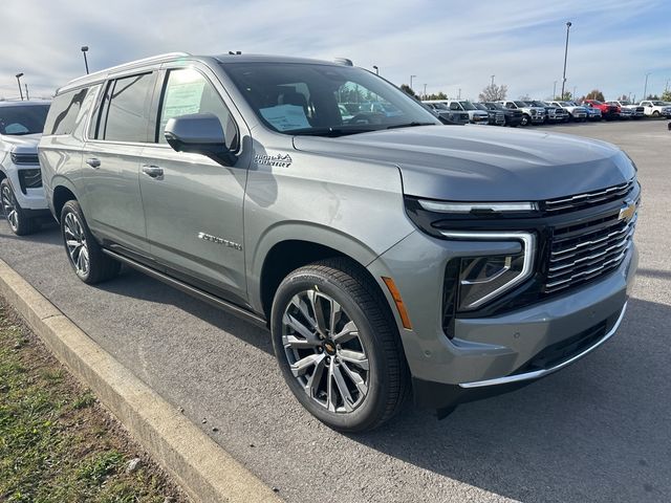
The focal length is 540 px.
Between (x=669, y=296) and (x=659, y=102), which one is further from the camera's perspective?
(x=659, y=102)

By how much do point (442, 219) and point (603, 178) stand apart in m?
0.88

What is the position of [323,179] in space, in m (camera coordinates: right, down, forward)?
(-0.06, -0.34, 2.56)

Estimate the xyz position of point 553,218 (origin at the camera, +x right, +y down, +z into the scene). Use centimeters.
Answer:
(89, -14, 221)

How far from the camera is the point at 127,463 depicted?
8.66 feet

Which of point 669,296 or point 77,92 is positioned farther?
point 77,92

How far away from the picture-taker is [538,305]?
2252 mm

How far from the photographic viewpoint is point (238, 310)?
3328 millimetres

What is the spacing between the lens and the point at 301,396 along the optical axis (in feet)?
9.62

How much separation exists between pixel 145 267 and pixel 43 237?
441 centimetres

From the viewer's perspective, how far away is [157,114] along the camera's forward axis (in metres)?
3.78

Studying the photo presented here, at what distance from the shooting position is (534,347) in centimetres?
224

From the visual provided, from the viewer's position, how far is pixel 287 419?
9.60 ft

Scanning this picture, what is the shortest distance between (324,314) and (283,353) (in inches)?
16.7

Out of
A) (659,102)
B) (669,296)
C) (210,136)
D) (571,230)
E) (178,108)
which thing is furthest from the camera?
(659,102)

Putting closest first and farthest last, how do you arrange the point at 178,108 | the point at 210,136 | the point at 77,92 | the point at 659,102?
the point at 210,136 → the point at 178,108 → the point at 77,92 → the point at 659,102

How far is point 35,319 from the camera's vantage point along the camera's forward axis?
4211mm

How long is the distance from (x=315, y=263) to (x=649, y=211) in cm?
636

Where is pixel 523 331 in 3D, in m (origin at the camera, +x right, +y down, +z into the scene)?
(0.77, 0.33, 2.20)

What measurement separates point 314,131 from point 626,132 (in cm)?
2886

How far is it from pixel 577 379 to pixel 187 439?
87.0 inches

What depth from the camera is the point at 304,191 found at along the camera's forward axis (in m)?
2.64

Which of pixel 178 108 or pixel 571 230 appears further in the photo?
pixel 178 108
